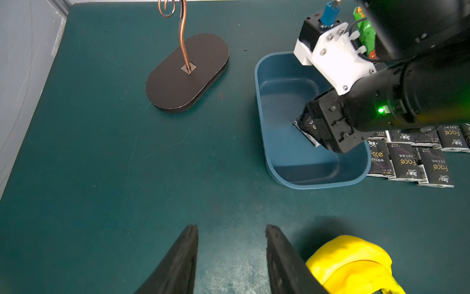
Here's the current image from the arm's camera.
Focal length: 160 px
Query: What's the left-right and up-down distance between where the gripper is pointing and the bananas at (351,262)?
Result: Centering the claw on the bananas at (351,262) means moving it 156 mm to the right and 142 mm down.
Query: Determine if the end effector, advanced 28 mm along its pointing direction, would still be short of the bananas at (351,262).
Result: yes
